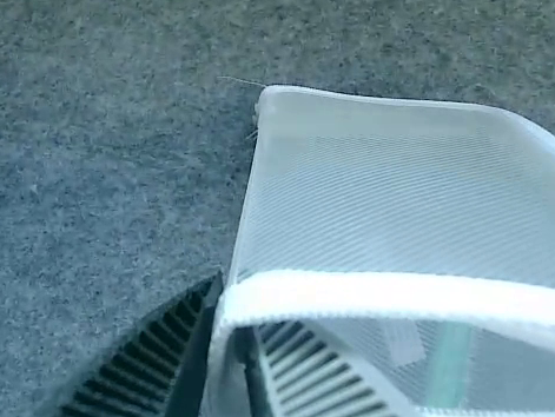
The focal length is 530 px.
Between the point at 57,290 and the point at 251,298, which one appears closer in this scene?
the point at 251,298

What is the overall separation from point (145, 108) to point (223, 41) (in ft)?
0.205

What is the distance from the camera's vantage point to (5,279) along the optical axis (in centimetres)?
27.3

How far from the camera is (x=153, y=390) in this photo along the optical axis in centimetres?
9.3

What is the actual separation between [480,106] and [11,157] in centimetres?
25.9

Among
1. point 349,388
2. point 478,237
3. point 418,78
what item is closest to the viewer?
point 349,388

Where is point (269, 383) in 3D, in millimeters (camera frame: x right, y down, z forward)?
(-2, 32, 97)

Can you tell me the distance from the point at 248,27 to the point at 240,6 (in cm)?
1.6

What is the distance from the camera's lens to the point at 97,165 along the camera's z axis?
293 mm

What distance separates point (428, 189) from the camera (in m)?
0.266

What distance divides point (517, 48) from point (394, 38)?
0.223 feet

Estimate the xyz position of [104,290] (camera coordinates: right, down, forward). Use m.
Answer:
(-0.089, 0.042, 0.270)

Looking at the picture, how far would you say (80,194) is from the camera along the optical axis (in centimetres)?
28.8

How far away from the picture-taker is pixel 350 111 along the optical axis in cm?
28.5

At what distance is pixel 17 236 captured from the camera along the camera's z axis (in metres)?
0.281

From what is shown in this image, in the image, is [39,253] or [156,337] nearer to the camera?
[156,337]

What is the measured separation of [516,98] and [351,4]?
0.357ft

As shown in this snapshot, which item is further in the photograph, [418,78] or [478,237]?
[418,78]

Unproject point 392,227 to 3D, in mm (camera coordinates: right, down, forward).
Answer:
(55, 9, 257)

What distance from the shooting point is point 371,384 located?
0.305 feet

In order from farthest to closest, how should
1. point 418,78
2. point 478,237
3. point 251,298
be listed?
point 418,78
point 478,237
point 251,298

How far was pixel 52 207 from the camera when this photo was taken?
28.6cm

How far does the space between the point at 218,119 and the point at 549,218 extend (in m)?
0.175
